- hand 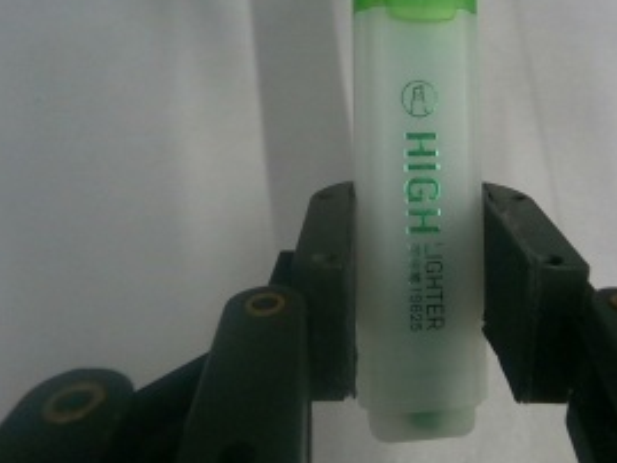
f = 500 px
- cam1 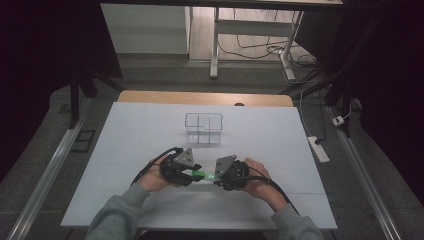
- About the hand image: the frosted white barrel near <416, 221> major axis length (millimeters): 67
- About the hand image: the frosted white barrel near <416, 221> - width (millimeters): 20
